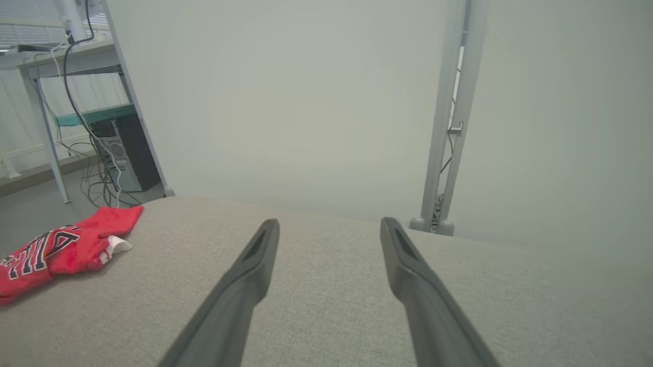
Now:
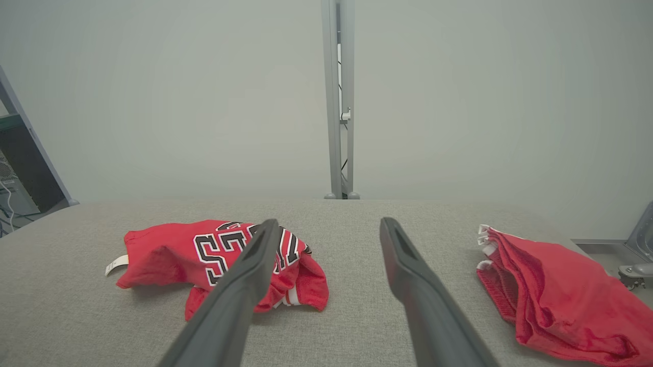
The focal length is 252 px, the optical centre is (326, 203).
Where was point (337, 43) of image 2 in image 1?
[461, 46]
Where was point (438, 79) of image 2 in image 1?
[593, 97]
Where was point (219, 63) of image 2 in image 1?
[319, 66]
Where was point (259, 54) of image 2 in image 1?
[364, 57]
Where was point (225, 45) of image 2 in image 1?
[328, 47]
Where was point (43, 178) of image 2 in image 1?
[148, 161]
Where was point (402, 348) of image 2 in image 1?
out of view
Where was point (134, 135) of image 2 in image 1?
[228, 134]
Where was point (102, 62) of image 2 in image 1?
[209, 62]
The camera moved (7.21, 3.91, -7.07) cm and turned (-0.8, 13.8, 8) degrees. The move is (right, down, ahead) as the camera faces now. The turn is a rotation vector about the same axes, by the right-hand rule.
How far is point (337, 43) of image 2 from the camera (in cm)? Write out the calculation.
In image 1: (461, 46)
Lens distortion: small
With the camera's turn undone = (461, 46) rotated by (0.8, -13.8, -8) degrees = (371, 42)
Shift in x = 371 − 337 = 34 px
Pixels from centre = 371 − 326 = 45 px
Depth = (focal length × move right − pixels from centre × move ahead) ÷ shift = (252 × 7.21 − 45 × (-7.07)) ÷ 34 = (1816.92 − (-318.15)) ÷ 34 = 2135.07 ÷ 34 = 62.8 cm
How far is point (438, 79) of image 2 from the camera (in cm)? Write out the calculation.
In image 1: (593, 97)
Lens distortion: too large to triangulate
Estimated depth ≈ 63.0 cm
